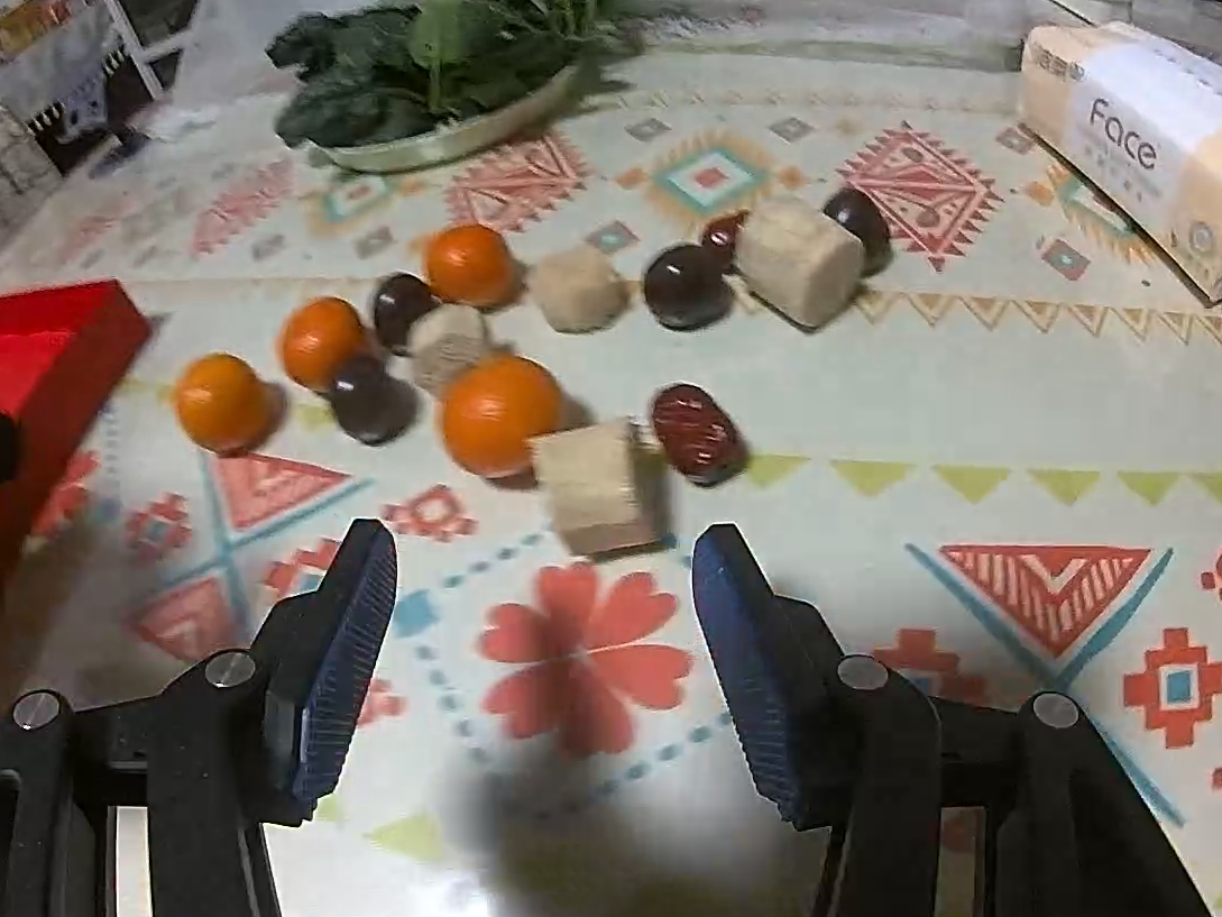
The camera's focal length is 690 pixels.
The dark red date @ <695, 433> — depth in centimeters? 17.7
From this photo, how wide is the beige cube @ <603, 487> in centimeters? 2.3
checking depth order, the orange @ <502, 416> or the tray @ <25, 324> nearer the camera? orange
